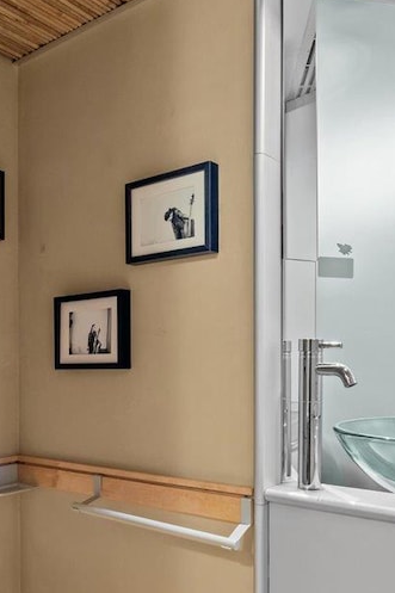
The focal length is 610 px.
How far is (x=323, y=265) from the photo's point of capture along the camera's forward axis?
1600mm

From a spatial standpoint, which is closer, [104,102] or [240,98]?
[240,98]

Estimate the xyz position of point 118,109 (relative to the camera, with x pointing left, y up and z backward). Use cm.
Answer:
(23, 53, -183)

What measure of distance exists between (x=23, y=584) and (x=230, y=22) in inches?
70.1

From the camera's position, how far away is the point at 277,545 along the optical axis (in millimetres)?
1362

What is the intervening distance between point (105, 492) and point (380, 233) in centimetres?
105

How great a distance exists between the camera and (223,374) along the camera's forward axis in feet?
5.00

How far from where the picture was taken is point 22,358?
202 centimetres

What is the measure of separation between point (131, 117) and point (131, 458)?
3.16 feet

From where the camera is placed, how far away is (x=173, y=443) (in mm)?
1604

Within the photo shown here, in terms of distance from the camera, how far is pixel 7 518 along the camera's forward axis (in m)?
1.94

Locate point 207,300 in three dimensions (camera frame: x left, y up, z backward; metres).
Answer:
(-0.02, -0.01, -1.58)

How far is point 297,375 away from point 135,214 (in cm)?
65

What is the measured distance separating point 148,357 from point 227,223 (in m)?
0.43

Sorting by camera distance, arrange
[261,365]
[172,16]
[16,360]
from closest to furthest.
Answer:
1. [261,365]
2. [172,16]
3. [16,360]

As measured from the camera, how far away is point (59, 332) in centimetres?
189

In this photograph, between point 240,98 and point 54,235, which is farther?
point 54,235

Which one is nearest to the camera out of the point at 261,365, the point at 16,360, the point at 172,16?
the point at 261,365

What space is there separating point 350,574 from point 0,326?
131 cm

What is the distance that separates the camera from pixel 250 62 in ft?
5.08

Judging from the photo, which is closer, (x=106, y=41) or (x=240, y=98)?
(x=240, y=98)

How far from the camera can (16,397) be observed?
201 centimetres

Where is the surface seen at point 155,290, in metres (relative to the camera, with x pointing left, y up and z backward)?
(0.11, 0.01, -1.69)
